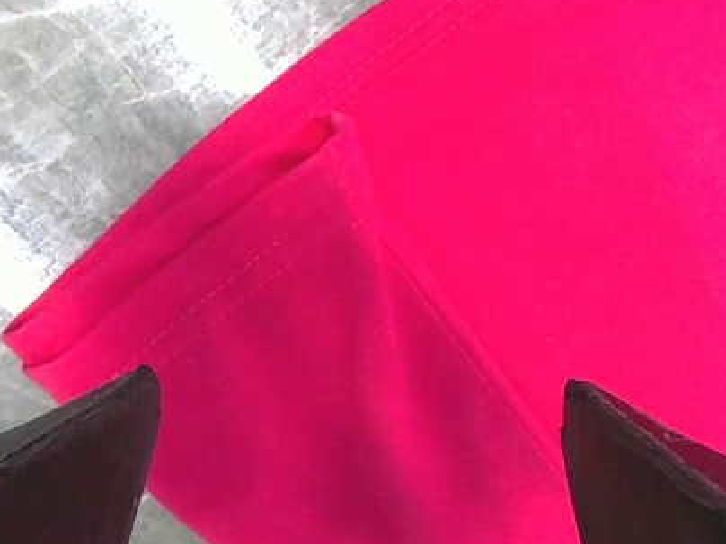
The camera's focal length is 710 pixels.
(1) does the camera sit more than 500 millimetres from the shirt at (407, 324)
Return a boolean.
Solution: False
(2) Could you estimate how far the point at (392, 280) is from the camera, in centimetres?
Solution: 20.1 centimetres, roughly.
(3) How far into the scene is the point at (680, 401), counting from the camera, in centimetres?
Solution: It's roughly 23.2 centimetres from the lens.
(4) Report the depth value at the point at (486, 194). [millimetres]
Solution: Somewhere near 204 millimetres.
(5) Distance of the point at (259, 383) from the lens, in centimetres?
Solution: Approximately 19.7 centimetres.
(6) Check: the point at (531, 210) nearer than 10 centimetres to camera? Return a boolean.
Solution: False
